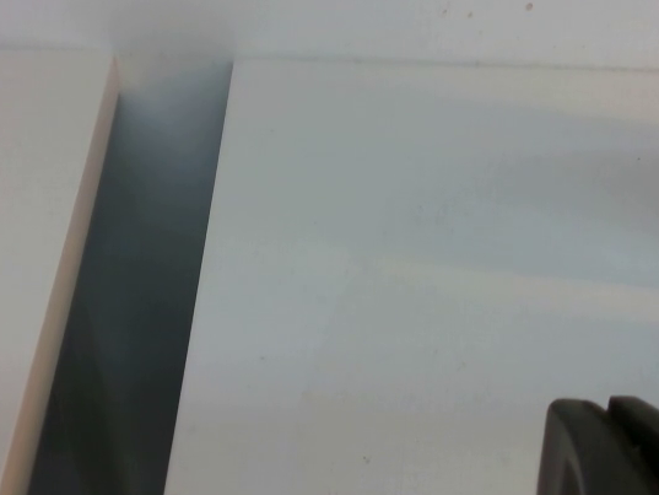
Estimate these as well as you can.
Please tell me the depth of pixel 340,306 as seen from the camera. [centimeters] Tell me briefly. Looks like 42.7 cm.
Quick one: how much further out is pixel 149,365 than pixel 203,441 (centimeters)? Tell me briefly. Looks like 47.6 cm.
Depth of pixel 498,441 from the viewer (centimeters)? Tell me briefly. Somewhere near 36.8 cm.
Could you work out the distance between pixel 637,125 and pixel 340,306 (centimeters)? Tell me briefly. Somewhere around 29.4 cm.
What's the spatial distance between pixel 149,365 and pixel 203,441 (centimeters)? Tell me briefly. The distance is about 49.8 cm.
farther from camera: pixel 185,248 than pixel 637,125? yes
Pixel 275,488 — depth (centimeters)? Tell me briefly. Looks like 34.8 cm.
